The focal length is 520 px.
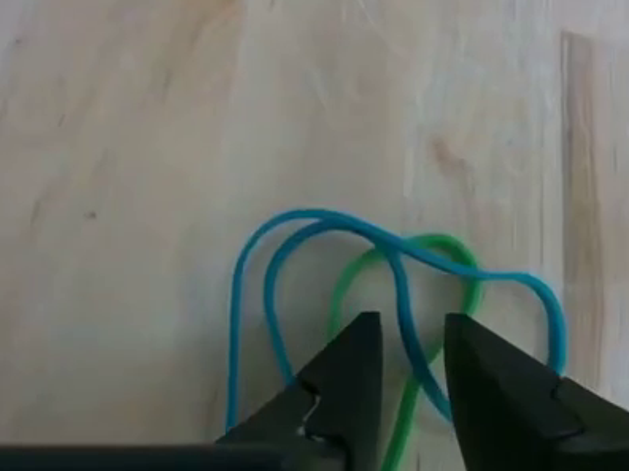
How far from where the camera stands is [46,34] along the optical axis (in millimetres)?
121

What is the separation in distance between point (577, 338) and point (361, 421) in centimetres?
7.9

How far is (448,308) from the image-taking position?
0.384 ft

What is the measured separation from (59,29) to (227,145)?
0.045 meters

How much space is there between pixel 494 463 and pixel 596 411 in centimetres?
2.1

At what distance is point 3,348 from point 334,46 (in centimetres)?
9.8

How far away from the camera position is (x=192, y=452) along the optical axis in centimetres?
3.5

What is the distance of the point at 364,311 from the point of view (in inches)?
4.10

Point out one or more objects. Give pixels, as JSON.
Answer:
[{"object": "blue band", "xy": [394, 287]}]

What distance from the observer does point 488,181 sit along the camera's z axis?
0.418 ft

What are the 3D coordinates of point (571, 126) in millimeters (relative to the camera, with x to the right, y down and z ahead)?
(71, -30, 136)

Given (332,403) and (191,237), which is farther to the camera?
(191,237)

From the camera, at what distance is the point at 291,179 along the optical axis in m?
0.120

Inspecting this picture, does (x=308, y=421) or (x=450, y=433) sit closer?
(x=308, y=421)

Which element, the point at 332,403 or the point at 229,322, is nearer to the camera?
the point at 332,403

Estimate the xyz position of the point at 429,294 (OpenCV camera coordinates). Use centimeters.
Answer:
(2.7, 1.4, 11.7)

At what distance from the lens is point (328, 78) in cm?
12.9

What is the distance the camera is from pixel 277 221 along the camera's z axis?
0.117 meters
